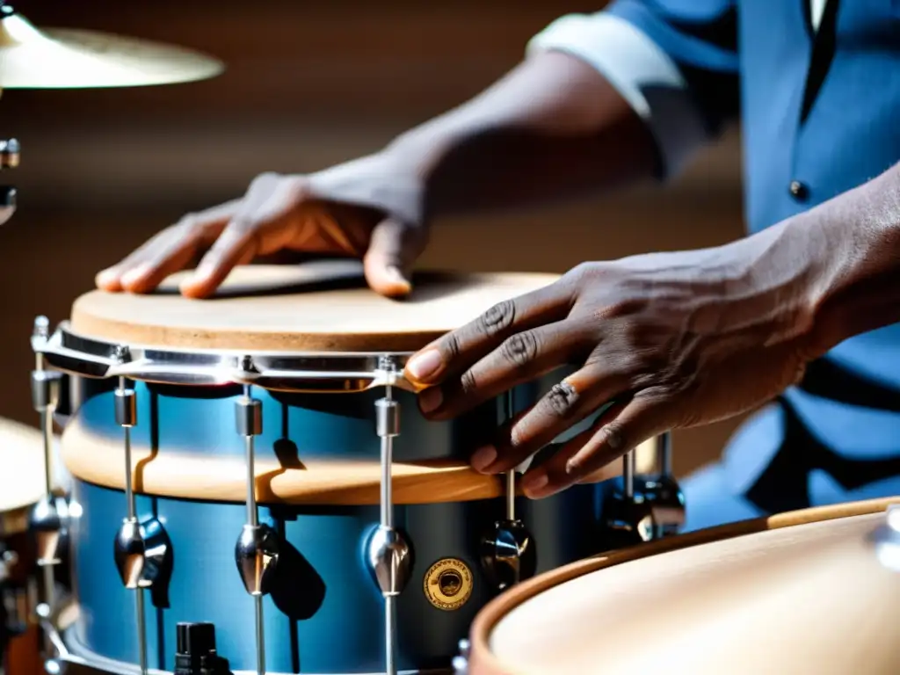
Need the closer of the chrome drum hoop at 221,365 and the white shirt cuff at 634,78 to the camera.
a: the chrome drum hoop
b: the white shirt cuff
a: the chrome drum hoop
I need the length of the drum lug at 509,533.
a: 10.7cm
b: 19.7cm
a: 10.7cm
How far back from the lens is the drum lug at 509,533?
a: 170.6cm
b: 68.9cm
c: 108.4cm
c: 108.4cm
How far does the camera sit from the metal rod at 127,465?
a: 211.5cm
b: 109.1cm
b: 109.1cm
